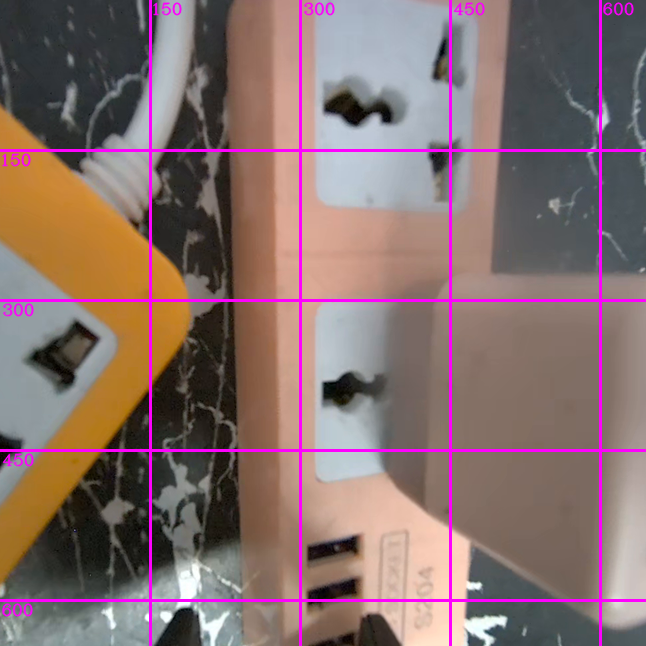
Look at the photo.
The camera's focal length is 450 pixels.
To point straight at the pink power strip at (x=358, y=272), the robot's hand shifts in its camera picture up.
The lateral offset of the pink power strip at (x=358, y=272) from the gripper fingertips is 0.013 m to the right.
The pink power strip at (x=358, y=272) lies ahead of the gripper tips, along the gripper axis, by 0.019 m.
